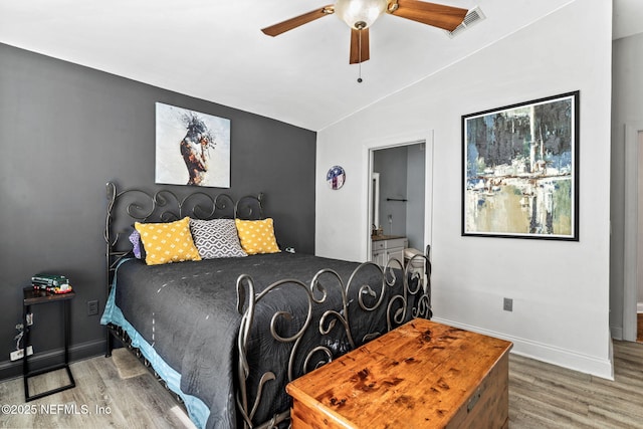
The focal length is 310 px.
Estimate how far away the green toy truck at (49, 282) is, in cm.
229.5
